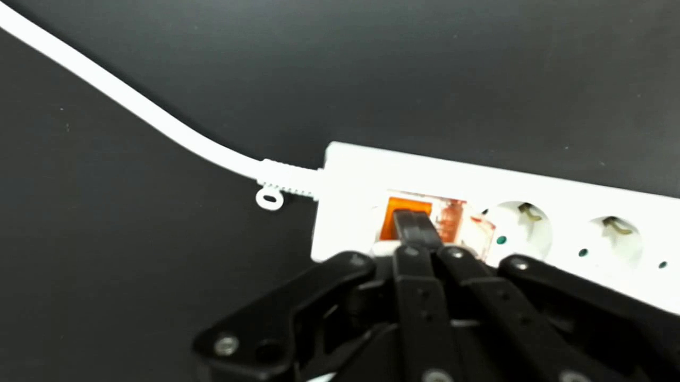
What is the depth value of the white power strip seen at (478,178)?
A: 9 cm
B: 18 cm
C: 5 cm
B
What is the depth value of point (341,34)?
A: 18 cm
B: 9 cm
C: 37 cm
A
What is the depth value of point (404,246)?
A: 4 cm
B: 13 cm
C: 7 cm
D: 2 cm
B
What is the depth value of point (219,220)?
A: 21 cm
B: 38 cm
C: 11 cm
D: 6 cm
A
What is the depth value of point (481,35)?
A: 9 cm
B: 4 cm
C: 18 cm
C
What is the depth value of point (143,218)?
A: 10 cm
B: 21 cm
B
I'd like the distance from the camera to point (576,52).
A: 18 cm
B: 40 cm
A
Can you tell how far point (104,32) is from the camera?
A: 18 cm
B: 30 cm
A
